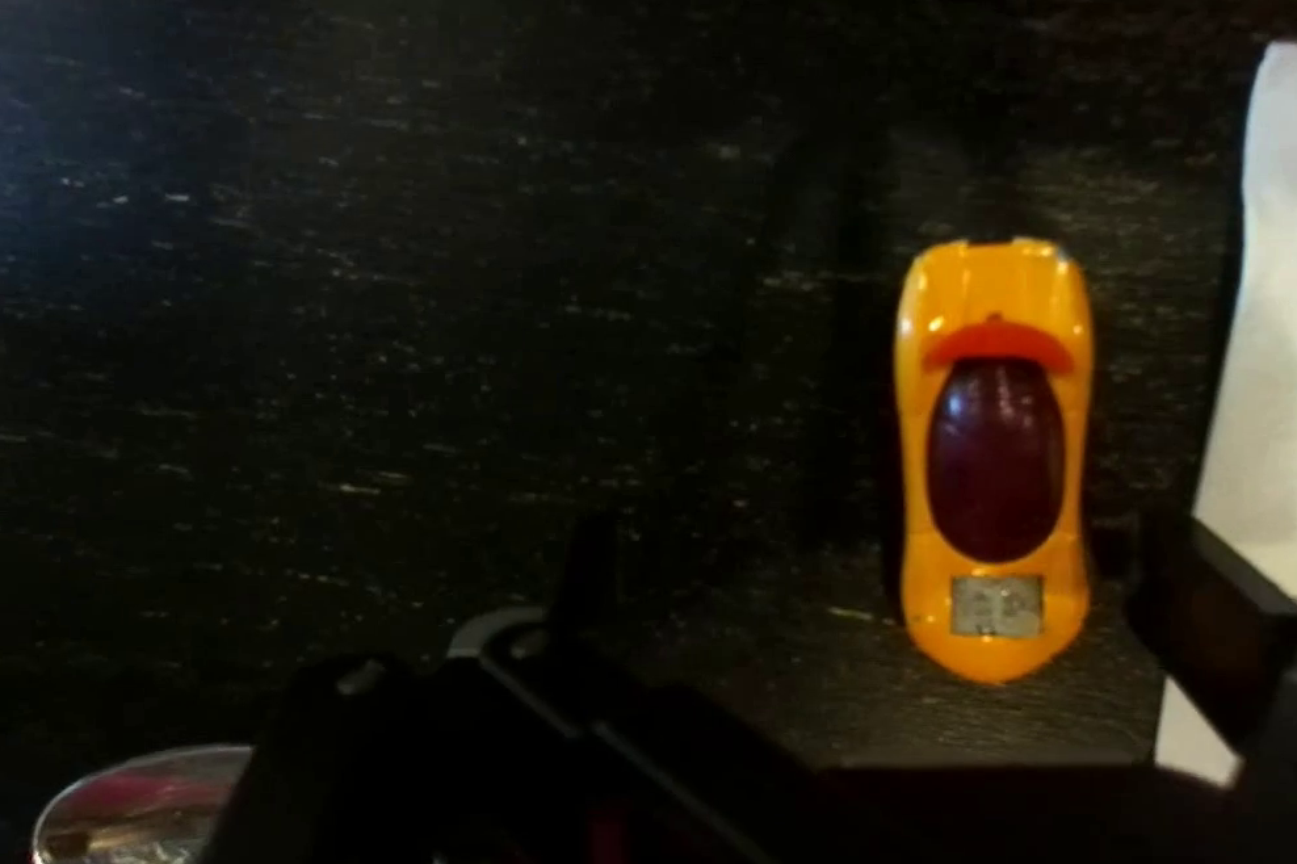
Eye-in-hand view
How long do you think the orange-yellow toy car is?
about 6.9 cm
Tell me if the orange-yellow toy car would slide into a 6 cm opening without touching the sides. True or false?
true
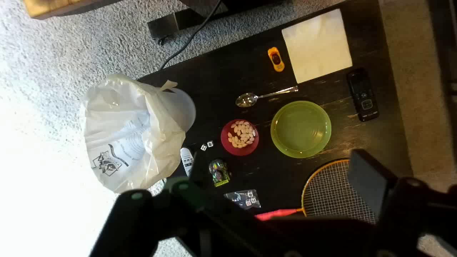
Tell me if the green plate would slide into a 10 cm opening without touching the sides. True or false?
false
